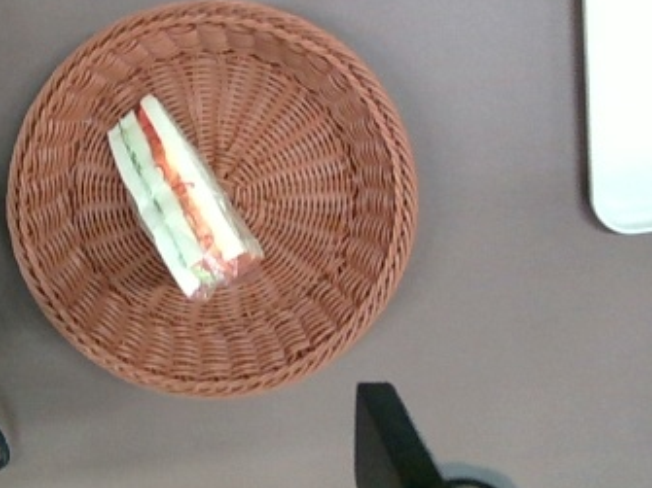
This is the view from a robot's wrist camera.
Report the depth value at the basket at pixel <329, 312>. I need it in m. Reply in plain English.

The basket at pixel <329, 312> lies at roughly 0.576 meters from the camera.

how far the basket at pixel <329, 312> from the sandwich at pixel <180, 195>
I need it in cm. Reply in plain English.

A string stretched from the basket at pixel <329, 312> to the sandwich at pixel <180, 195> would measure 16.3 centimeters.

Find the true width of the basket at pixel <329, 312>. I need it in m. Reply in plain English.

Measured across, the basket at pixel <329, 312> comes to 0.292 meters.

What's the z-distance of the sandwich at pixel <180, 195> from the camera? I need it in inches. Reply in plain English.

Relative to the camera, the sandwich at pixel <180, 195> sits at a depth of 19.6 inches.

